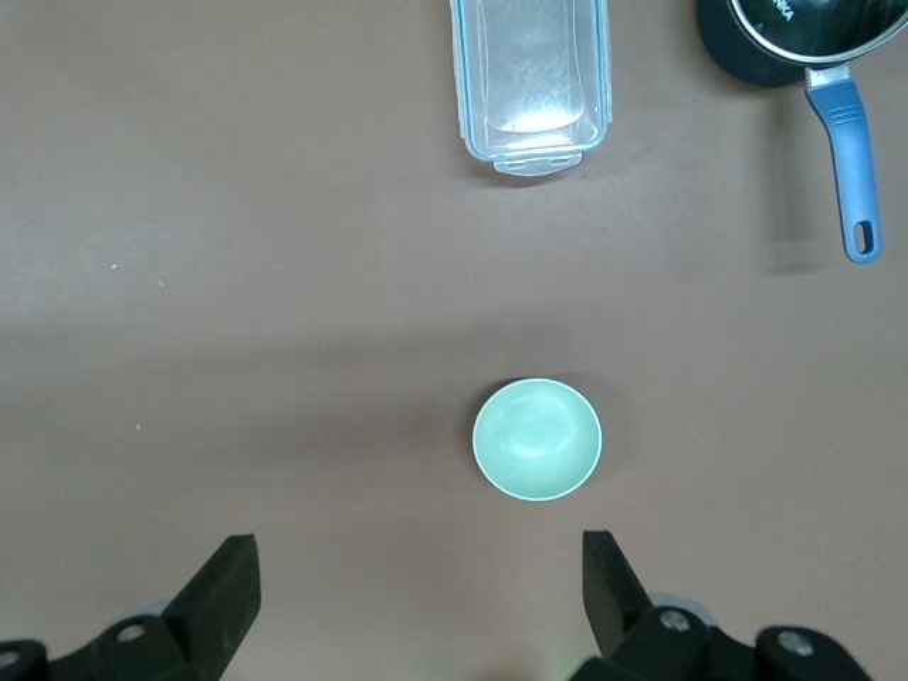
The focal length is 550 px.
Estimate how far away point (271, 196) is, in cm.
60.6
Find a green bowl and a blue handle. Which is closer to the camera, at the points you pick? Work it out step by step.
Green bowl: at (536, 432), depth: about 61.6 cm
Blue handle: at (837, 105), depth: about 47.3 cm
Comparison: 47.3 < 61.6
Closer to the camera: blue handle
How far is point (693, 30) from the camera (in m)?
0.547
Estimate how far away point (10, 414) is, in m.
0.676
